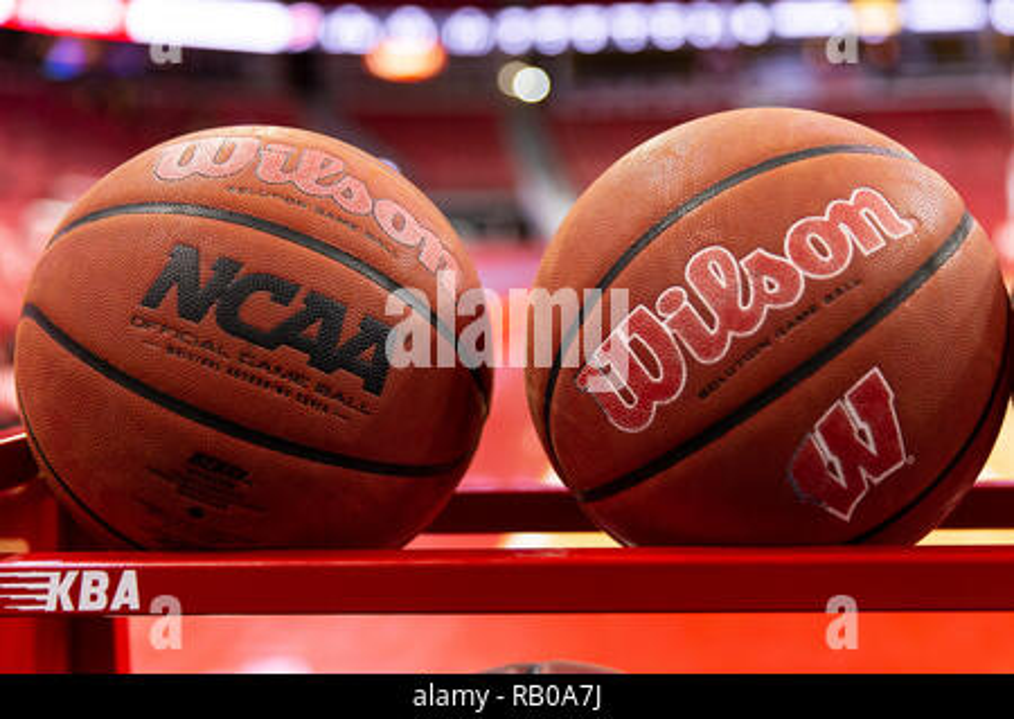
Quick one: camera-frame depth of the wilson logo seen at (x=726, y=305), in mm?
777 mm

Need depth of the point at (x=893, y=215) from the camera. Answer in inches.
31.3 in

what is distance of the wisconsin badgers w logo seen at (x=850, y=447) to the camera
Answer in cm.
77.3 cm

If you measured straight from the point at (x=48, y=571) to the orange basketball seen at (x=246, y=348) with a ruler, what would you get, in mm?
143 mm

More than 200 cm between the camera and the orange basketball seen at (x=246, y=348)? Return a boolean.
false

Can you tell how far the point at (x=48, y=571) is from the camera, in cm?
75.4 cm

